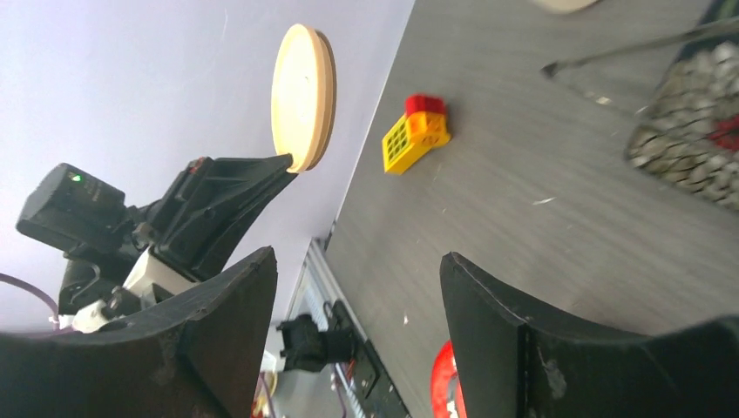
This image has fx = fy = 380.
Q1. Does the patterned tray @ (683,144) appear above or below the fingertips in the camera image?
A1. above

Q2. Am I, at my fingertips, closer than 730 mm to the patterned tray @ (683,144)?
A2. yes

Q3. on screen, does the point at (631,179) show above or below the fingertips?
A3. above

